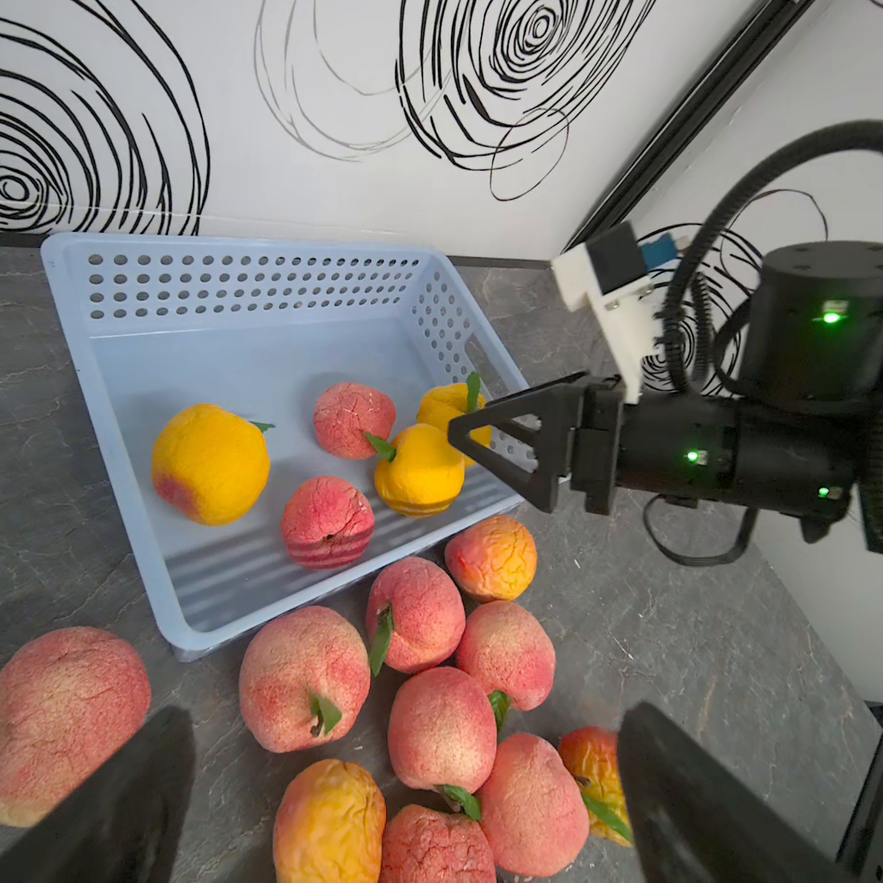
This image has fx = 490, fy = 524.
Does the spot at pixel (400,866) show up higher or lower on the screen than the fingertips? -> Lower
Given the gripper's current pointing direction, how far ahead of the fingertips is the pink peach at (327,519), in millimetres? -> About 205 mm
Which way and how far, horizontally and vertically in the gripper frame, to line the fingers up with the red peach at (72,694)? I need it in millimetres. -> Left 146 mm; down 102 mm
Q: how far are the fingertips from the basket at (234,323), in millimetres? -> About 395 mm
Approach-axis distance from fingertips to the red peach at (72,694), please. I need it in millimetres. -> About 86 mm
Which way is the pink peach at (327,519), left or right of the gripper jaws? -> Left
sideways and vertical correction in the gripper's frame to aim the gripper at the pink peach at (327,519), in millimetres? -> Left 50 mm; down 98 mm
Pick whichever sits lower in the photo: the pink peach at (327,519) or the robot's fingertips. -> The robot's fingertips
